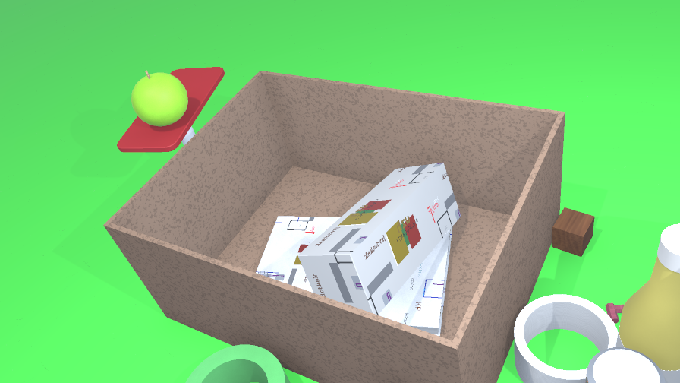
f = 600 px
> How do the spot at pixel x=182, y=77 and the spot at pixel x=368, y=216 compare, which is closer to the camera?
The spot at pixel x=368, y=216
> How do the spot at pixel x=367, y=300 and the spot at pixel x=444, y=291 compare, which is closer to the camera?
The spot at pixel x=367, y=300
> How do the cube at pixel x=572, y=232 and the spot at pixel x=209, y=231 compare, which is closer to the camera?
The cube at pixel x=572, y=232
> How do the spot at pixel x=274, y=227 and the spot at pixel x=149, y=257 compare, which is closer to the camera?
The spot at pixel x=149, y=257
> Compute the norm of the vector from the box at pixel x=382, y=238 to the spot at pixel x=149, y=257. Round it.
About 0.25 m
